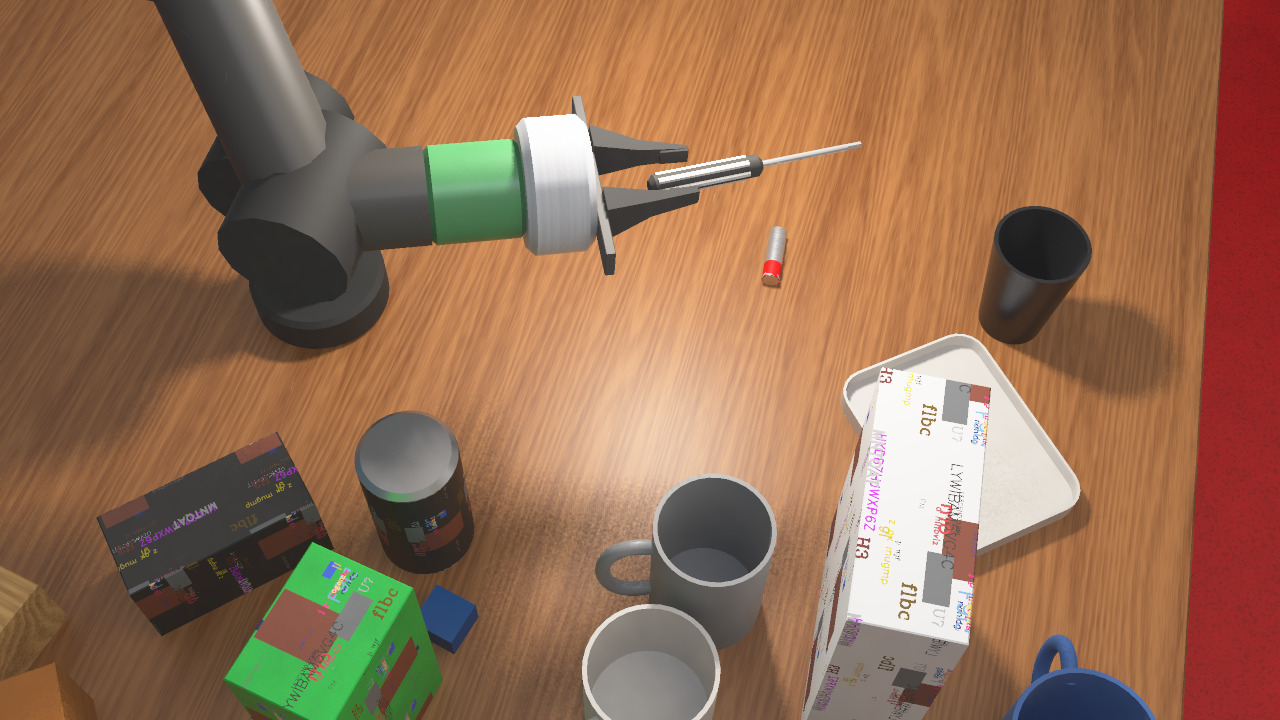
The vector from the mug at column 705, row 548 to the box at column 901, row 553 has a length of 0.26 m.
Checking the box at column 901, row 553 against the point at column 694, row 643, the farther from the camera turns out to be the point at column 694, row 643.
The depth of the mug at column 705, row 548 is 0.95 m.
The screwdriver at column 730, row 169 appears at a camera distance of 0.83 m.
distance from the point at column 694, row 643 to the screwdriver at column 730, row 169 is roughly 0.30 m
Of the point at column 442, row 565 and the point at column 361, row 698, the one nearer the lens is the point at column 361, row 698.
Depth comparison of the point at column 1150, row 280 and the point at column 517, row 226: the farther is the point at column 1150, row 280.
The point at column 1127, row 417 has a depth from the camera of 1.02 m.
